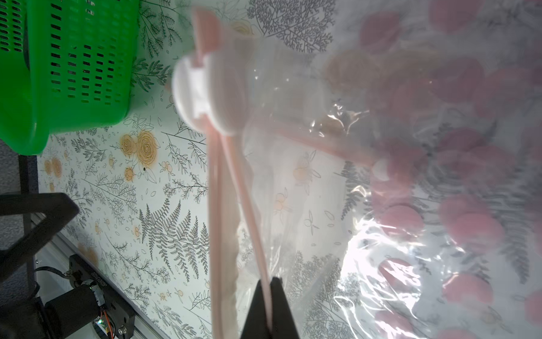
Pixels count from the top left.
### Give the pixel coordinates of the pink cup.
not found

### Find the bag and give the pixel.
(318, 210)

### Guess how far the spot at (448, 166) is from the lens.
0.139 m

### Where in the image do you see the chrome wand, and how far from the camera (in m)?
chrome wand not visible

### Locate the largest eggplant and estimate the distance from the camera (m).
largest eggplant not visible

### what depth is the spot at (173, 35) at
0.228 m

